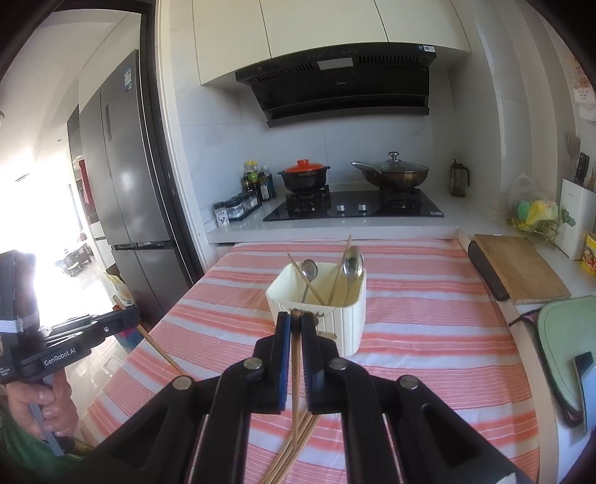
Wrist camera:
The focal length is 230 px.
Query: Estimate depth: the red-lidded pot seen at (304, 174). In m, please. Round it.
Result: 0.97 m
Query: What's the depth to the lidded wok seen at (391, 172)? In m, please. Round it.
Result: 0.79 m
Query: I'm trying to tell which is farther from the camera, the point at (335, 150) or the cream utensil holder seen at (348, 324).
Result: The point at (335, 150)
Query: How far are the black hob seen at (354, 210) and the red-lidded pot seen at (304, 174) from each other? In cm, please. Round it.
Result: 27 cm
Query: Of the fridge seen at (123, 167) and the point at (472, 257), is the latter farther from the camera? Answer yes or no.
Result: No
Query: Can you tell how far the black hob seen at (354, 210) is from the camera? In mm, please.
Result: 907 mm
